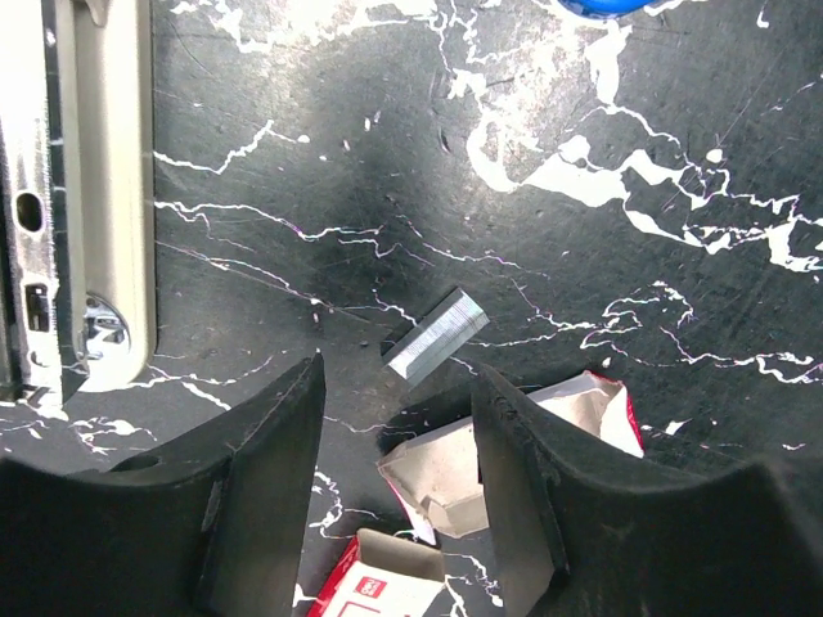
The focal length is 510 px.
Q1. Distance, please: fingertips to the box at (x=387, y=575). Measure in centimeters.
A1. around 8 centimeters

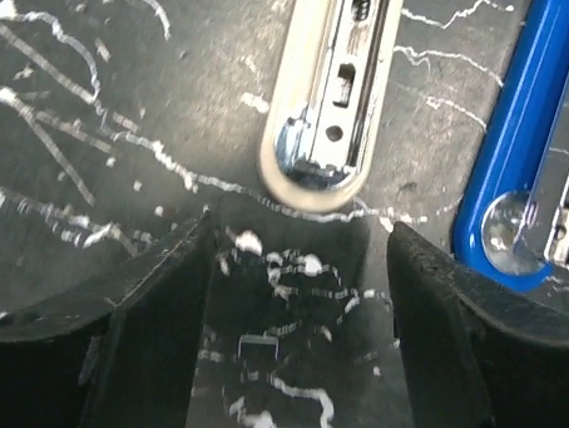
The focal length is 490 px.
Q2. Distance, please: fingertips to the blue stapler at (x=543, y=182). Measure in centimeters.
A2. around 8 centimeters

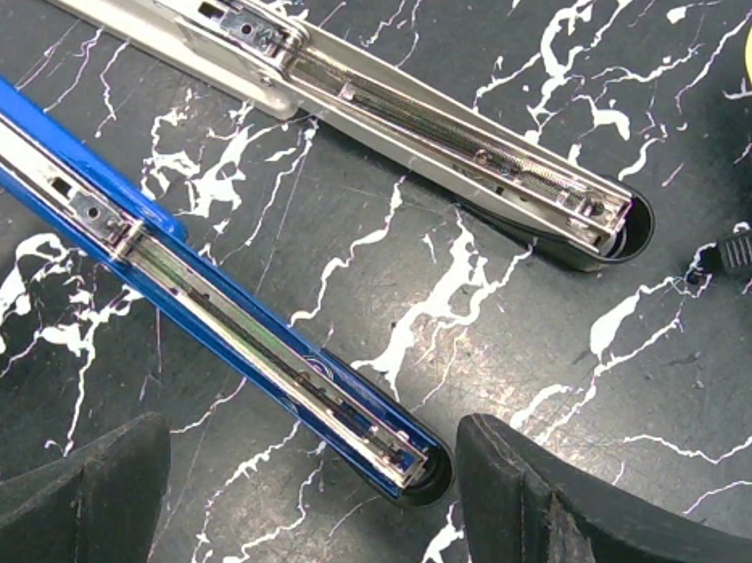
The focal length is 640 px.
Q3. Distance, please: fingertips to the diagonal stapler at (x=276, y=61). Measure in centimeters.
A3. around 15 centimeters

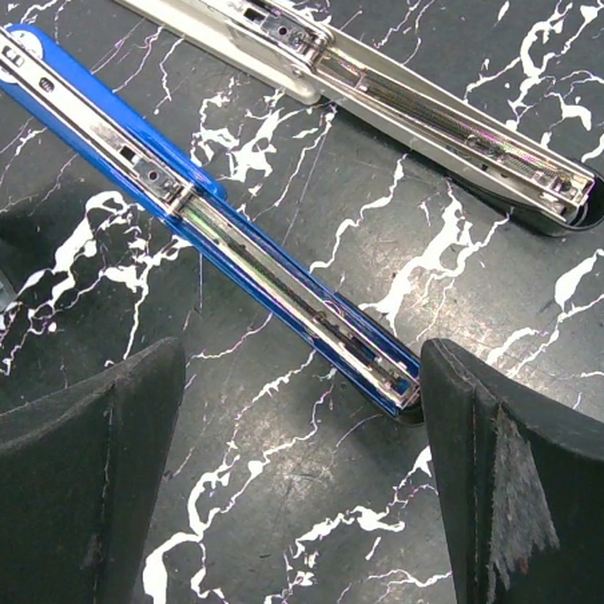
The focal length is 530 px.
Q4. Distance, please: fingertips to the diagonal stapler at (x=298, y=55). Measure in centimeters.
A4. around 15 centimeters

